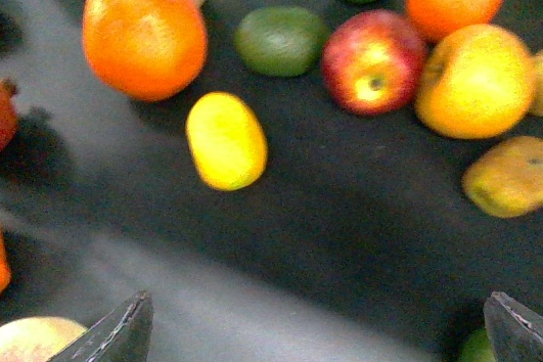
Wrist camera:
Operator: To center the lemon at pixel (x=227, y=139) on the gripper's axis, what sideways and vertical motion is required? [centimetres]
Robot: Left: 4.9 centimetres; down: 3.2 centimetres.
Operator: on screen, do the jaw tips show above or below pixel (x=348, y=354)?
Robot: Above.
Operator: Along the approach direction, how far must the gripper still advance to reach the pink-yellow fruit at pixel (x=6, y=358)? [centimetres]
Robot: About 7.6 centimetres.
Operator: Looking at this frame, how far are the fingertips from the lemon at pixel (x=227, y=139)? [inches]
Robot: About 8.7 inches.
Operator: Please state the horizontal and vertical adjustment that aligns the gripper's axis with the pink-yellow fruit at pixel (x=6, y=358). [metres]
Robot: Left: 0.160 metres; down: 0.109 metres.
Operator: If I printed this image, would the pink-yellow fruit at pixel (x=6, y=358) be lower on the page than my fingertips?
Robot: Yes.
